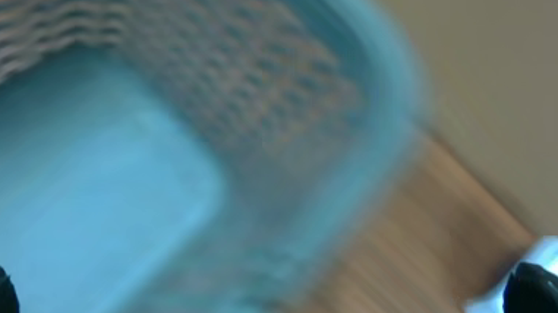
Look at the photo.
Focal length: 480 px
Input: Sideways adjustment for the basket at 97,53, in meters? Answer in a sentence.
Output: The sideways correction needed to align the end effector with the basket at 97,53 is 0.17 m left.
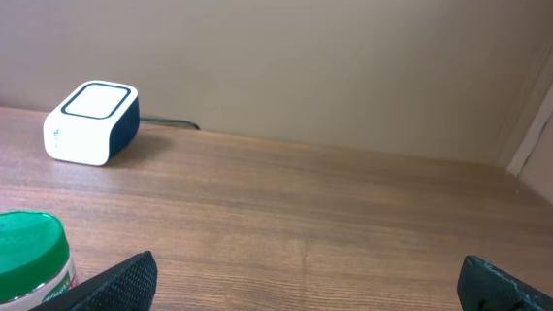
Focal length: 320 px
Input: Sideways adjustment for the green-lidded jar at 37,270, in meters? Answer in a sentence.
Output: The sideways correction needed to align the end effector with the green-lidded jar at 37,270 is 0.18 m left.
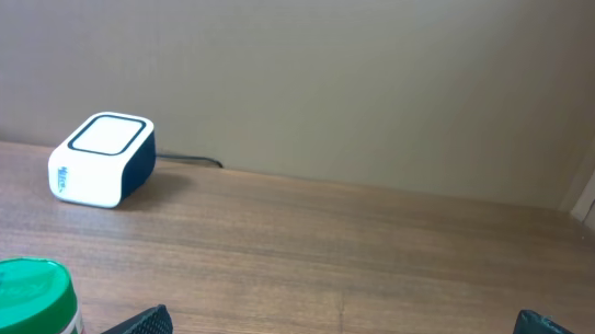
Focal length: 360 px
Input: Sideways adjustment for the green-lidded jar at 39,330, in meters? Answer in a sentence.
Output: The sideways correction needed to align the end effector with the green-lidded jar at 39,330 is 0.18 m left.
